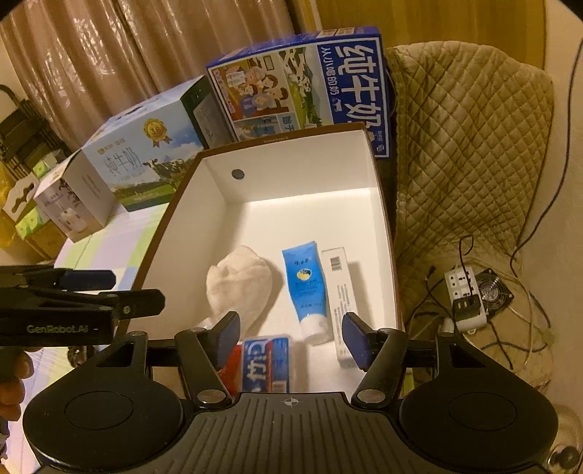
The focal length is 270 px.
Depth to the spot at pixel (242, 222), please.
A: 8.2 in
B: 4.0 in
C: 16.8 in
-> C
Next, the distance between the spot at pixel (74, 318) and the spot at pixel (124, 64).
A: 61.2 in
B: 103.6 in
-> A
depth of the spot at pixel (343, 127)
A: 12.9 in
B: 7.5 in
-> A
